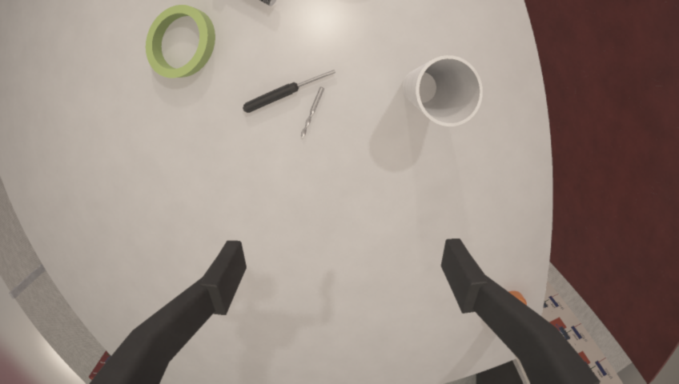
Between the point at 368,343 and the screwdriver @ 279,94, the one closer to the camera is the screwdriver @ 279,94.
The point at 461,355 sits deeper in the scene than the point at 644,198, by 197 mm.
Looking through the camera, the cup @ 445,90 is about 316 mm away.
Measured in 3D, the distance from the screwdriver @ 279,94 to the point at 461,355 is 626 mm.
The point at 480,201 lies at roughly 403 mm from the camera.
Checking the point at 614,156 against the point at 119,51, the one with less depth is the point at 119,51.
The point at 264,238 is at a depth of 432 mm.
